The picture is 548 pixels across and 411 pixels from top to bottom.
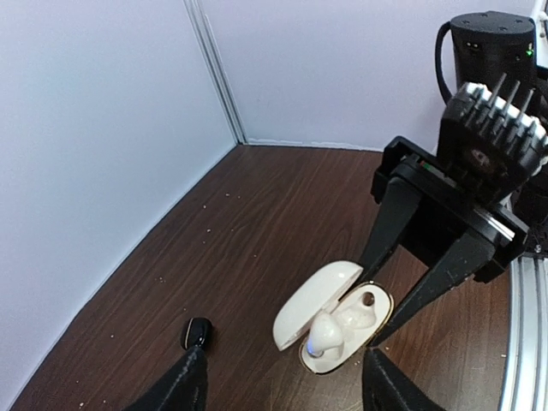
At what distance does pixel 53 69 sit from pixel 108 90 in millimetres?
134

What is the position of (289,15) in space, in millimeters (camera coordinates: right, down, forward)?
(19, -456, 557)

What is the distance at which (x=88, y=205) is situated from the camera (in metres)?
0.506

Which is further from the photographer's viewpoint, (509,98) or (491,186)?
(491,186)

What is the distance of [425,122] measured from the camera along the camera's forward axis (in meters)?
0.578

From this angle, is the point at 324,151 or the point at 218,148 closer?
the point at 324,151

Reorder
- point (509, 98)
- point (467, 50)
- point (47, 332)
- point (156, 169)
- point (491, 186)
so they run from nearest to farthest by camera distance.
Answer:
point (509, 98) → point (491, 186) → point (467, 50) → point (47, 332) → point (156, 169)

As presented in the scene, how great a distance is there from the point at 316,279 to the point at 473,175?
79mm

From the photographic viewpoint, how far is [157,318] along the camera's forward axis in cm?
43.1

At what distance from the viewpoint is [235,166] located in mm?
743

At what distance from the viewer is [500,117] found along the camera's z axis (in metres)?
0.064

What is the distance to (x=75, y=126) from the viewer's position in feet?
1.499

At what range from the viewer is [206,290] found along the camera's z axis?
0.453 metres

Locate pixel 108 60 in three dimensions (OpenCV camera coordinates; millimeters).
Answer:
(-373, -330, 484)

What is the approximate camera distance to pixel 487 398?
221mm

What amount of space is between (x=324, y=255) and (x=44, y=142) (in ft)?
1.815

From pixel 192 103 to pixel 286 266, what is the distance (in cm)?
51.8

